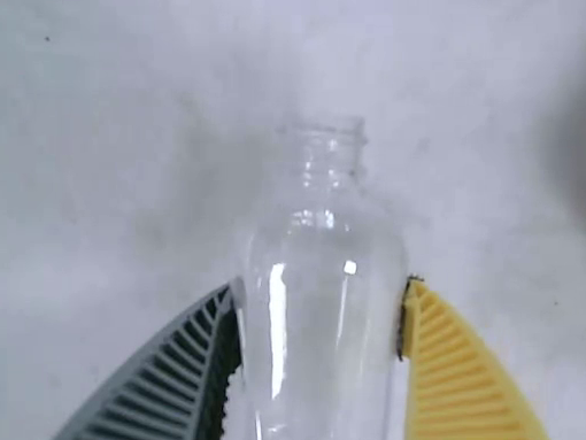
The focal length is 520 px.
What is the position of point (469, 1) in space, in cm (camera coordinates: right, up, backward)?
(4.6, 5.7, -13.6)

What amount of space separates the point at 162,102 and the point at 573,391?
0.141m

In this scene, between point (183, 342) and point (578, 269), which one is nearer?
point (183, 342)

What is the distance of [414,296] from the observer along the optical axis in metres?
0.123

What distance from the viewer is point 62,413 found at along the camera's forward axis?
0.486 ft

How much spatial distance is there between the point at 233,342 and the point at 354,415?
0.155 ft

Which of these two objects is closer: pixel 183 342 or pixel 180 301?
pixel 183 342

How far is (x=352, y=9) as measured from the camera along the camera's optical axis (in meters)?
0.136

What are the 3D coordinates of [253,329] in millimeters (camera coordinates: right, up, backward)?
(-10, -29, -136)

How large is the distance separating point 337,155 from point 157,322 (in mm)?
68

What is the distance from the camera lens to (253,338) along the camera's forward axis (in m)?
0.137

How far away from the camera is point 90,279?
0.143 metres

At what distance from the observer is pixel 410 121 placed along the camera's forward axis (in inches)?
5.47

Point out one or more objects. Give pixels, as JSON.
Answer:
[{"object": "topless clear bottle", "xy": [318, 240]}]

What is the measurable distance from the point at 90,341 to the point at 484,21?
137 mm

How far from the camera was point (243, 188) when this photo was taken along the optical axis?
0.141 m

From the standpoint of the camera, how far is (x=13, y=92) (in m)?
0.137
